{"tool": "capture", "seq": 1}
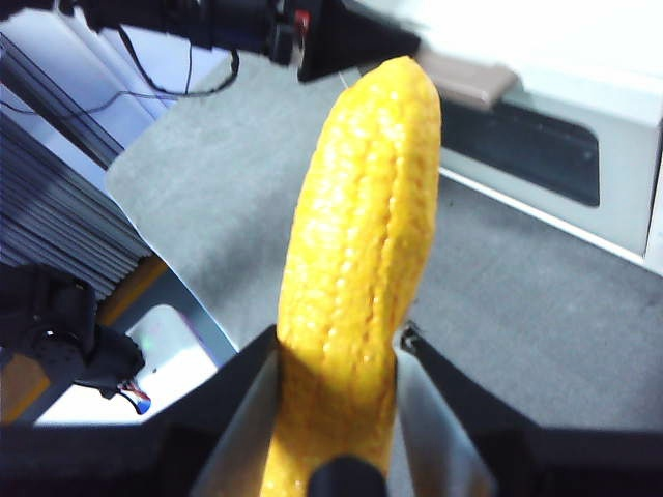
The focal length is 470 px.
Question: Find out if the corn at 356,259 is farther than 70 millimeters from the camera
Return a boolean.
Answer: true

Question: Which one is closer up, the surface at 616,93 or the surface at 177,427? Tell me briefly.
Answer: The closer one is the surface at 177,427.

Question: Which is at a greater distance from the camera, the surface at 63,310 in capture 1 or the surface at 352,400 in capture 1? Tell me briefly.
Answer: The farther one is the surface at 63,310 in capture 1.

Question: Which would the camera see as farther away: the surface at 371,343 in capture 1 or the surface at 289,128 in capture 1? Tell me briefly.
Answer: the surface at 289,128 in capture 1

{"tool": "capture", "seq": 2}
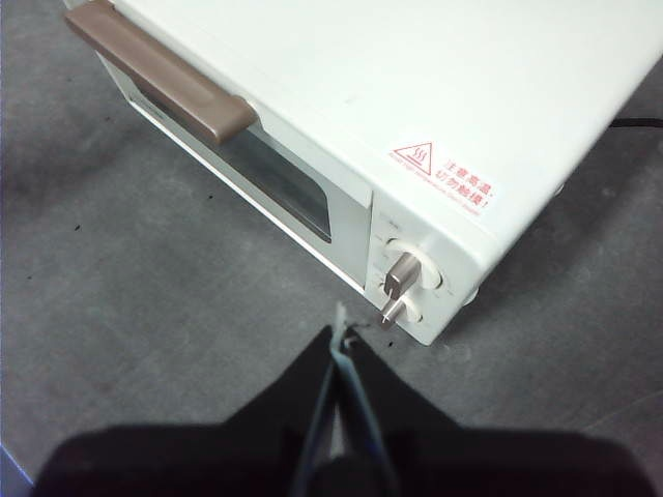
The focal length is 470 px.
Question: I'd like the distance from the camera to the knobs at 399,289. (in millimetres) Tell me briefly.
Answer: Estimated at 243 millimeters.

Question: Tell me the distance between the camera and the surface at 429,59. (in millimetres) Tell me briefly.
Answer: I'd estimate 242 millimeters.

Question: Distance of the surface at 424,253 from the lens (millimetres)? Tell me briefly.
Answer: Looks like 235 millimeters.

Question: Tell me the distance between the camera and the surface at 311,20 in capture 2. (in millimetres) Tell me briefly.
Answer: Depth: 255 millimeters.

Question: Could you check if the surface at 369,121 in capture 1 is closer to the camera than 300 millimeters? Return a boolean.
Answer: true

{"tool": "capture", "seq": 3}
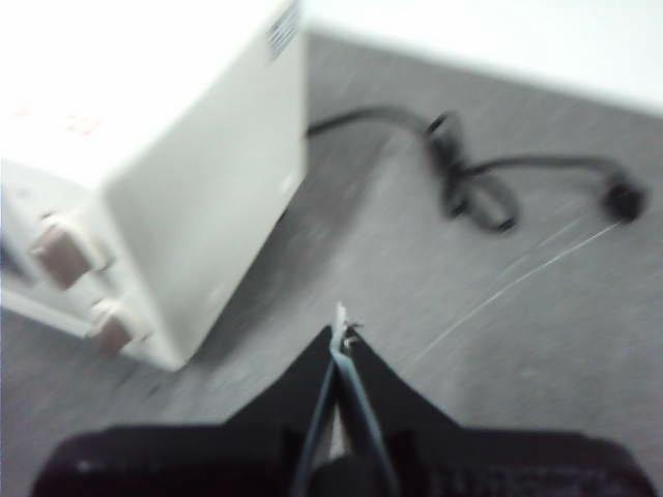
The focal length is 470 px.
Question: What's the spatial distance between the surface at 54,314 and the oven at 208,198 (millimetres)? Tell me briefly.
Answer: Roughly 142 millimeters in a straight line.

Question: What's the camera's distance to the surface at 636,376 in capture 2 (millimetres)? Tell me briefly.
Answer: That's 373 millimeters.

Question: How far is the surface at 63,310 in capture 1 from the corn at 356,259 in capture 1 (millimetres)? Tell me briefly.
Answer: I get 400 millimeters.

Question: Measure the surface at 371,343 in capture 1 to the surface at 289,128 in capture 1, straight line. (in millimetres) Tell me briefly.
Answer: That's roughly 586 millimeters.

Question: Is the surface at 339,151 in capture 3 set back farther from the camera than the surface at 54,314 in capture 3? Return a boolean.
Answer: true

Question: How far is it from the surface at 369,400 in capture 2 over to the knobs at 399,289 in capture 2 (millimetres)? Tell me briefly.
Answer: Roughly 158 millimeters in a straight line.

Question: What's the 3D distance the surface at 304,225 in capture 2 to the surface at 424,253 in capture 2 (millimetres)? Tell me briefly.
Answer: Around 137 millimeters, point to point.

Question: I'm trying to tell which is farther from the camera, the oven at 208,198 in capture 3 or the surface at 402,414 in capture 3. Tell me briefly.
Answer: the oven at 208,198 in capture 3

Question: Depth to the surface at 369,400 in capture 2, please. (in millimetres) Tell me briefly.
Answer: Close to 87 millimeters.

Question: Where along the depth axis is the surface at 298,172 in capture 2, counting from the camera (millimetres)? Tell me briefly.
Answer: Maybe 274 millimeters.

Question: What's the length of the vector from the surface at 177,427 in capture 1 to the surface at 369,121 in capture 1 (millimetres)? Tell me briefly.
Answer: Best guess: 79 millimeters.

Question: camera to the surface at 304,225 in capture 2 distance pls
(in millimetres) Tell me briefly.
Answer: Estimated at 351 millimeters.

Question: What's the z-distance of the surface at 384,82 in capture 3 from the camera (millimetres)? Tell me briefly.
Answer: Approximately 614 millimeters.

